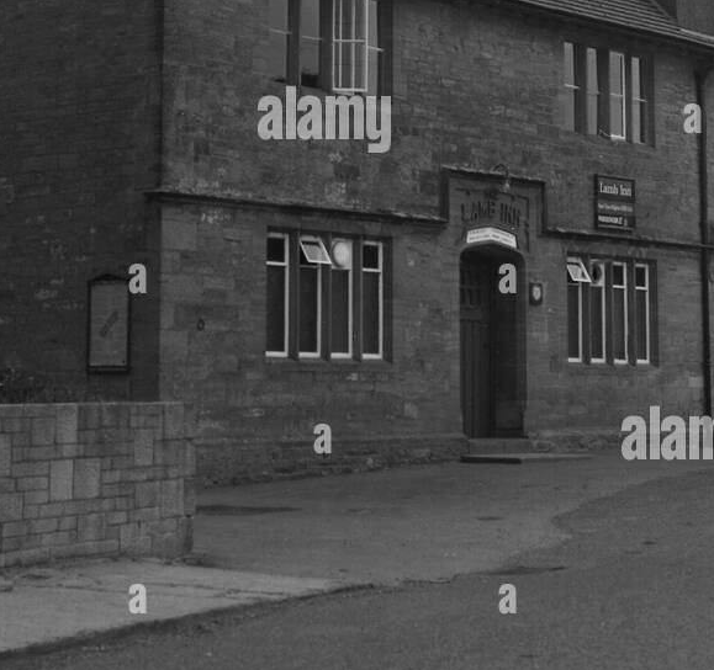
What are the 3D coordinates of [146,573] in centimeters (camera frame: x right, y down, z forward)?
(-151, 170, 1323)

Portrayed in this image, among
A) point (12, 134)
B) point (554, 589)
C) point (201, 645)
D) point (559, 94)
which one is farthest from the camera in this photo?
point (559, 94)

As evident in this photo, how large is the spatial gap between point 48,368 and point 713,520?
8.46 m

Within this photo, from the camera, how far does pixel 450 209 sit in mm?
24692

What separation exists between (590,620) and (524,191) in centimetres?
1554

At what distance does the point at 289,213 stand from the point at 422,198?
100 inches

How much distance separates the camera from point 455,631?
419 inches

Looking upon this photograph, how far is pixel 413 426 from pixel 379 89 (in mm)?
4471

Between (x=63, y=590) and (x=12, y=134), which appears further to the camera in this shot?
(x=12, y=134)

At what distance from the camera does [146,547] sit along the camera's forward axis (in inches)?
560

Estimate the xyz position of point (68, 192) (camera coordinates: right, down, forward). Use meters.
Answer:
(-3.44, -1.69, 21.69)

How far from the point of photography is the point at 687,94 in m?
29.6

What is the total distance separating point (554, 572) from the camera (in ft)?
45.0

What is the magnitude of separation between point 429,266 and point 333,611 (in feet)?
42.8

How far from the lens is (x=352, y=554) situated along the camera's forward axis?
1514 cm

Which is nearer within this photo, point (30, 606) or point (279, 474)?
point (30, 606)

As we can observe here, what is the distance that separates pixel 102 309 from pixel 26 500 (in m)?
8.27

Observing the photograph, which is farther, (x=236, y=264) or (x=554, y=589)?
(x=236, y=264)

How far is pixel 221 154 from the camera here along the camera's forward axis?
2164 cm

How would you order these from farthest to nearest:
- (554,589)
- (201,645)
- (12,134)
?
(12,134) > (554,589) > (201,645)

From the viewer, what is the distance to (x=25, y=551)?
1313 centimetres

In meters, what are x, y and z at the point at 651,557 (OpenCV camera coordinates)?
(2.28, 1.72, 14.41)

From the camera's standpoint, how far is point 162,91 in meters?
20.9
